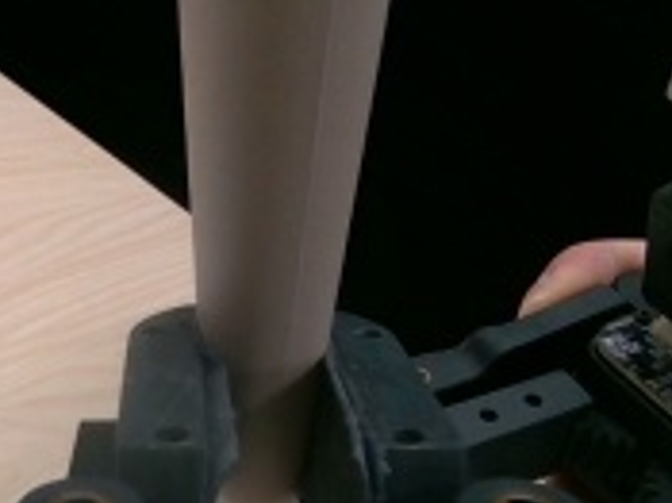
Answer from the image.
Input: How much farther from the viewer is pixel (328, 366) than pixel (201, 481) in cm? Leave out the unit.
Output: 2.2
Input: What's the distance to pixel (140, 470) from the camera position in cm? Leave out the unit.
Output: 7.3
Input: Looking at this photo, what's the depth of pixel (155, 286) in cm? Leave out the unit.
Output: 47.1
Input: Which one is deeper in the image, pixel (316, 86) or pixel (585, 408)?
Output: pixel (585, 408)
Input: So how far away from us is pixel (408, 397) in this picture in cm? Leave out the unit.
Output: 8.8
